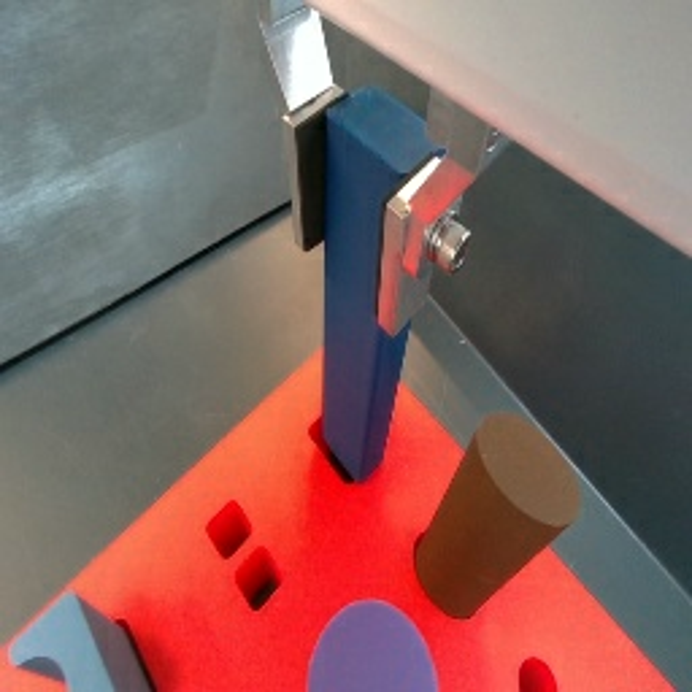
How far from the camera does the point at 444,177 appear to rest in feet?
0.362

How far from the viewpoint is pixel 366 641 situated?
10.7 cm

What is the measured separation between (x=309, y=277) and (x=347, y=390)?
0.614ft

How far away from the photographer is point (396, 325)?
0.461 ft

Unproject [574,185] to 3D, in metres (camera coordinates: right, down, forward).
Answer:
(0.149, -0.076, 0.264)

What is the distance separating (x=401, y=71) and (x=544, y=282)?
17.1cm

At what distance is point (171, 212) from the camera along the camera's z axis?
35.7 centimetres

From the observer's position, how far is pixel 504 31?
6.7 centimetres

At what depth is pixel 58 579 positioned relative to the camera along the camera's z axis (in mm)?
249

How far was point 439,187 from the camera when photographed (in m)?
0.111

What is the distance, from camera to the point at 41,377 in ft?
1.018

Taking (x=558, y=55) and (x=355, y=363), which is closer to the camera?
(x=558, y=55)

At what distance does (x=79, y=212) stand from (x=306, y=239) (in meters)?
0.259

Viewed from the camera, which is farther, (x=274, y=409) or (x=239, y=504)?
(x=274, y=409)

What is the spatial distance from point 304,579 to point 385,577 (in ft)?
0.134

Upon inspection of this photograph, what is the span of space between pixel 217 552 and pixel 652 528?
272 mm

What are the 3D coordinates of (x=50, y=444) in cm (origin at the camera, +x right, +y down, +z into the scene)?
(-19.8, 5.1, 28.6)

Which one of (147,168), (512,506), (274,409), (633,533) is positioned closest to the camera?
(512,506)

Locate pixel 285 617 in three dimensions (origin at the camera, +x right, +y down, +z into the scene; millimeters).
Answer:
(-25, 98, 201)

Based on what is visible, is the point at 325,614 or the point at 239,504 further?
the point at 239,504

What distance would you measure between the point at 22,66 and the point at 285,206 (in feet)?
0.699

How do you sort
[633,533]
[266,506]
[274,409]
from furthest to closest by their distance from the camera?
1. [633,533]
2. [274,409]
3. [266,506]

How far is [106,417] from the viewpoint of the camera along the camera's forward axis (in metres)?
0.298
